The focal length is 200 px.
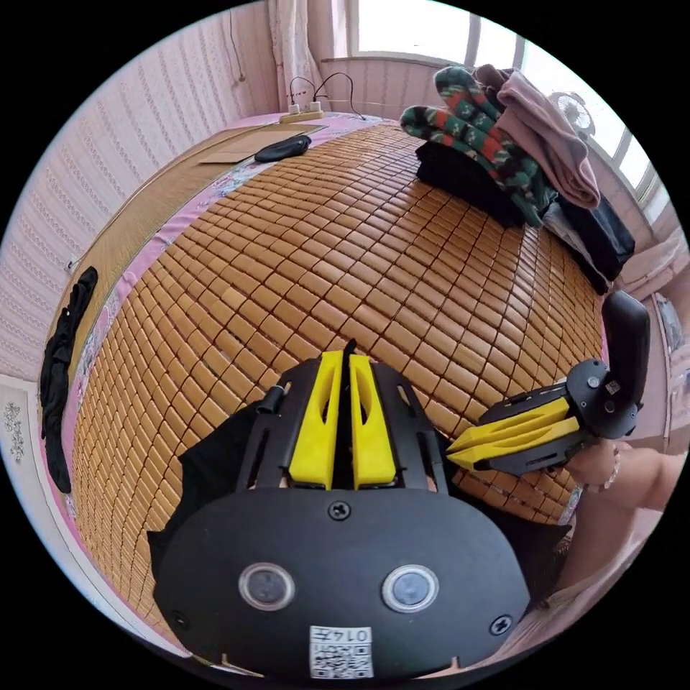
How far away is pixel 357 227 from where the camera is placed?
242 mm

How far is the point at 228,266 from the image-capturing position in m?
0.23

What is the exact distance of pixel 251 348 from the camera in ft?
0.64

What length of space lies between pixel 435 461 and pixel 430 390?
12.7cm

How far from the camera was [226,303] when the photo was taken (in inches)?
8.34

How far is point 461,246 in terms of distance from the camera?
233mm

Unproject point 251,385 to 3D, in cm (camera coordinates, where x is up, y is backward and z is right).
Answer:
(-3.2, -18.6, -9.4)

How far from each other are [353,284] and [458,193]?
28.4cm

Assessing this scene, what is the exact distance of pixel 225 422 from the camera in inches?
6.80

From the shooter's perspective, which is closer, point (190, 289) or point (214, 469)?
point (214, 469)

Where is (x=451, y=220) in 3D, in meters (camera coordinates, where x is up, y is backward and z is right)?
(0.205, -0.250, 0.161)

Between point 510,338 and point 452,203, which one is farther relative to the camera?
point 452,203

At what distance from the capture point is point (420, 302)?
0.685 ft

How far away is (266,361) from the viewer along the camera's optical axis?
19.3 cm

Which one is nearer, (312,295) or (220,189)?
(312,295)

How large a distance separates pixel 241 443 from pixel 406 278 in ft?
0.81

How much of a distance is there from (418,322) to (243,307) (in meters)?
0.19

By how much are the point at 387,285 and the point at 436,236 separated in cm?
12.0

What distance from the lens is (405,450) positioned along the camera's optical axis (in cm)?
6.7

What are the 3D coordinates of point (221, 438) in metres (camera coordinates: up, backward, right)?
(-0.083, -0.165, -0.122)

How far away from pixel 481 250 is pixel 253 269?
1.038 feet

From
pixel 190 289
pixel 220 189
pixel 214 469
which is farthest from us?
pixel 220 189

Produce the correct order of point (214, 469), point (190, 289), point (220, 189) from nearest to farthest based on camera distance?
point (214, 469)
point (190, 289)
point (220, 189)
